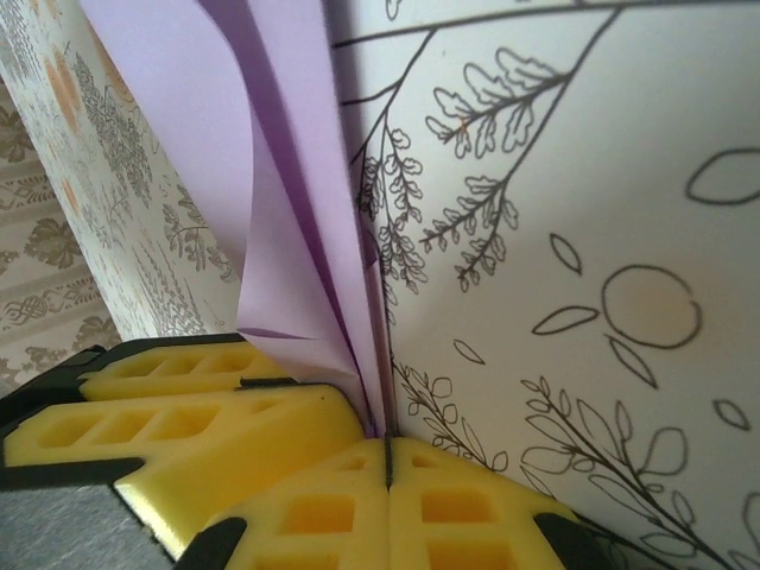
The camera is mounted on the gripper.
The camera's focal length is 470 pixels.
Camera frame vertical offset sign from the tool axis for the folded layers at x=285, y=178: up
TCP advance needed to reach the folded layers at x=285, y=178 (cm): 1
the folded layers at x=285, y=178 left or right of hand: left
